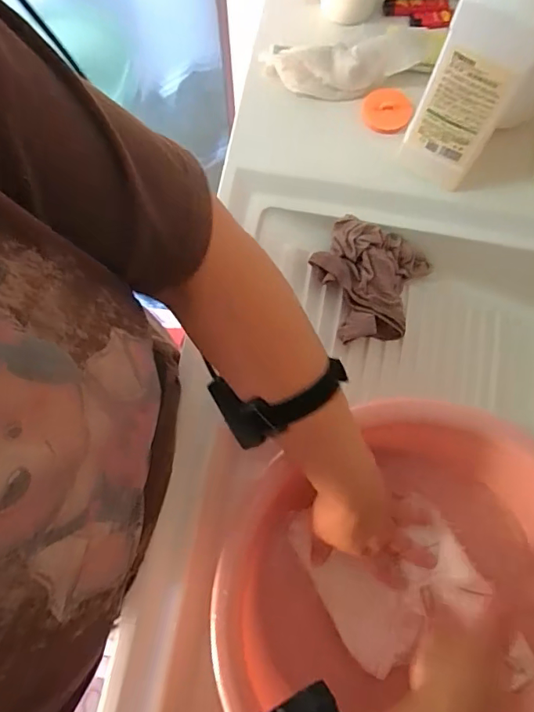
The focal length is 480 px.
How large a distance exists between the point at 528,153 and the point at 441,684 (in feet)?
1.996

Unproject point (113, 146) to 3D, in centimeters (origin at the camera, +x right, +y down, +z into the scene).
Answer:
(-7.7, -10.6, 24.3)

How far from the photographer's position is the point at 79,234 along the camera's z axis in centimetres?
25.9

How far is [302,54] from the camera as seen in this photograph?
544 millimetres

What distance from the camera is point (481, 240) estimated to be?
21.65 inches

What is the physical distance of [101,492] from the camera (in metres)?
0.254

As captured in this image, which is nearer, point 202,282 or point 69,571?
point 69,571

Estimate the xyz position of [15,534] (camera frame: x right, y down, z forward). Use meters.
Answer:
(-0.112, 0.079, 0.213)

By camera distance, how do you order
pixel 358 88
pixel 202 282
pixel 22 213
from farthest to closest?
pixel 358 88 → pixel 202 282 → pixel 22 213

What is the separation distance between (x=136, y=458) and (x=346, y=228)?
36.8 centimetres

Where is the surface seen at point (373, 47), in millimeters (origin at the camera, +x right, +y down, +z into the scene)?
(120, -350, 545)

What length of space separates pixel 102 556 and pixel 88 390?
0.092m

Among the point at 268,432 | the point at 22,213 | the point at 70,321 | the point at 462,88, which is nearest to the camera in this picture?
the point at 22,213

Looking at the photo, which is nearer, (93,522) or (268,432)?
(93,522)

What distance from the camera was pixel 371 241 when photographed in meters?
0.537

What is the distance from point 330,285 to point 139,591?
0.366 m

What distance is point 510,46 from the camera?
14.90 inches

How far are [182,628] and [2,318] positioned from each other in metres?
0.361

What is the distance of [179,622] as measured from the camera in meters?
0.446

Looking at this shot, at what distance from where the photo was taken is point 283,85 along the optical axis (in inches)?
22.66

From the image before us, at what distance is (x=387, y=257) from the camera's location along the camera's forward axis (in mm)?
547

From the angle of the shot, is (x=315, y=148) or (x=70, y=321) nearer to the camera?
(x=70, y=321)

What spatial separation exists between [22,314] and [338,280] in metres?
0.378
